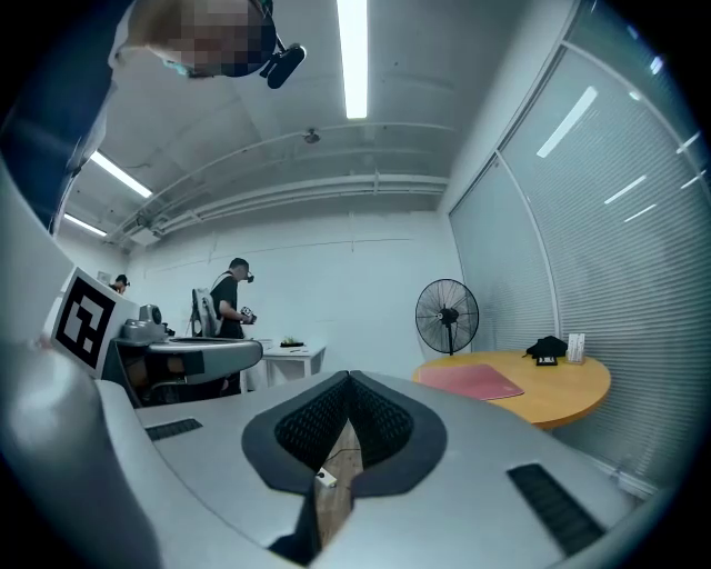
Which of these two is further from the camera: the point at 234,152, the point at 233,232? Return JSON. Answer: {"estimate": "point at 233,232"}
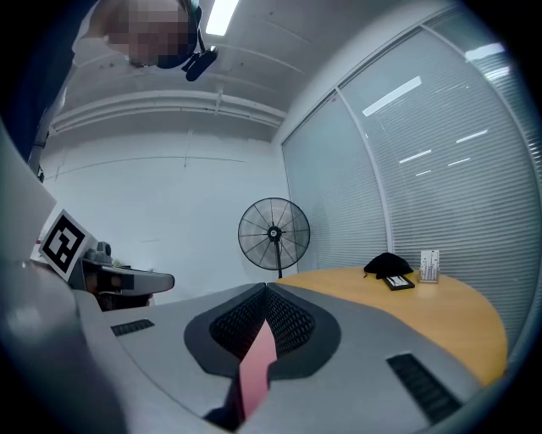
Which of these two is further from the camera: the point at 288,181, the point at 285,238? Return JSON. Answer: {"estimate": "point at 288,181"}
